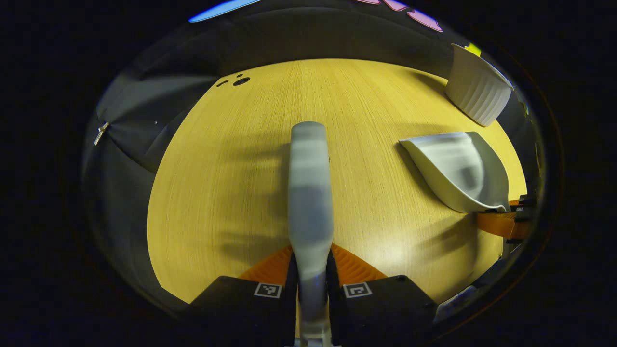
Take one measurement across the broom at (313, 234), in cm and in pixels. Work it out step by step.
True size ≈ 3.4 cm
Edge pixels: (288, 234), (333, 234)
Size in pixels = 333 − 288 = 45 px
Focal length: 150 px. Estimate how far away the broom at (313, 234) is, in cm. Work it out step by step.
Distance from the camera = focal length × true size ÷ size in pixels = 150 × 3.4 ÷ 45 = 11.3 cm
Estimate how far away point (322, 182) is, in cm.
12.6
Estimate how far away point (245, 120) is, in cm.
27.6
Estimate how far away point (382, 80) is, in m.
0.319
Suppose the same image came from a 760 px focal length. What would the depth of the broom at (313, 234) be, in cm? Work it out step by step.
Distance from the camera = focal length × true size ÷ size in pixels = 760 × 3.4 ÷ 45 = 57.4 cm
